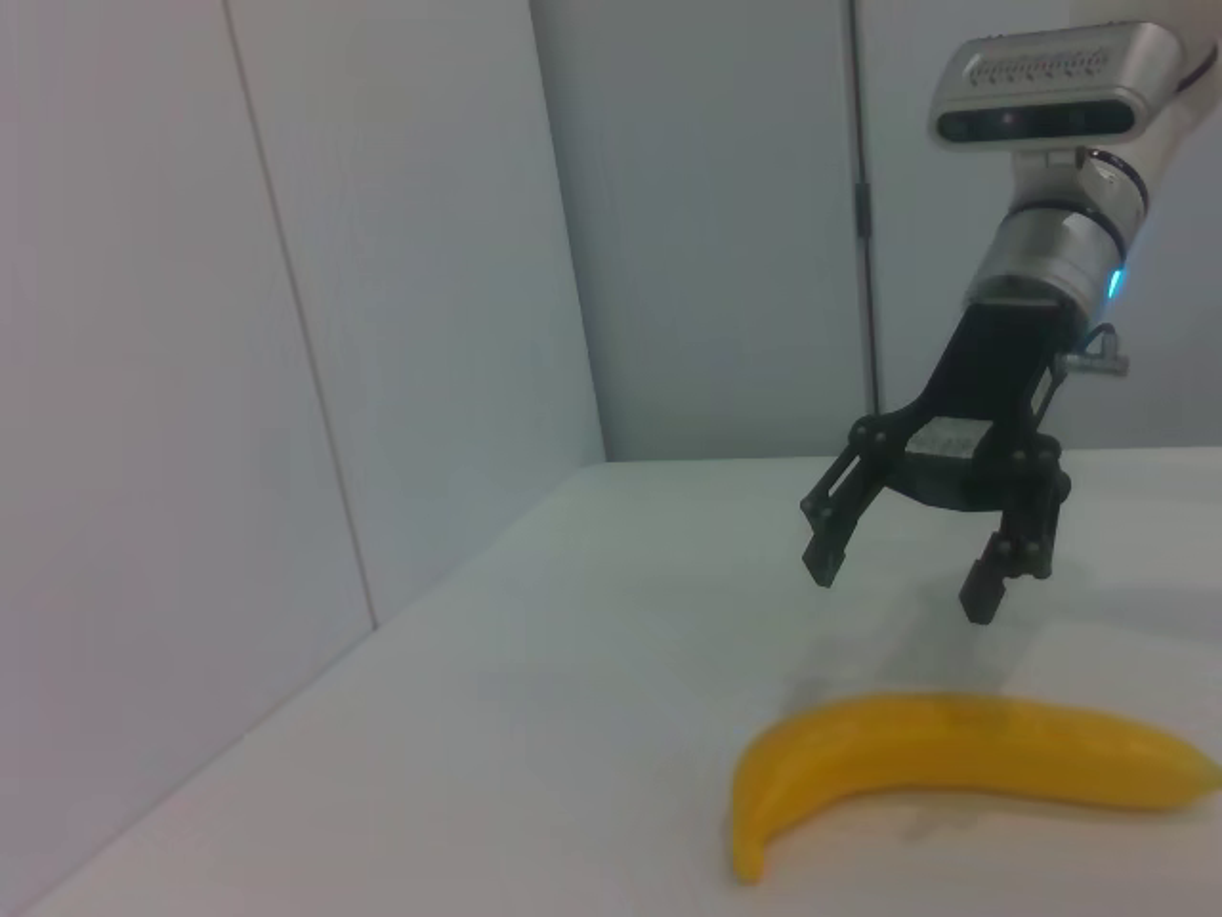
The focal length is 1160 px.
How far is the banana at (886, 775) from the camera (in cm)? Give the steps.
Actual size: about 17.1 cm
Edges: (732, 803), (1159, 727)
Apparent size = sqrt((1159 - 732)^2 + (803 - 727)^2) = 434 px
Distance from the camera = focal length * actual size / apparent size = 1160 * 17.1 / 434 = 45.7 cm
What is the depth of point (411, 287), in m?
0.766
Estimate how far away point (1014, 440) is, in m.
0.465
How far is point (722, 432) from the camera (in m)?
1.003
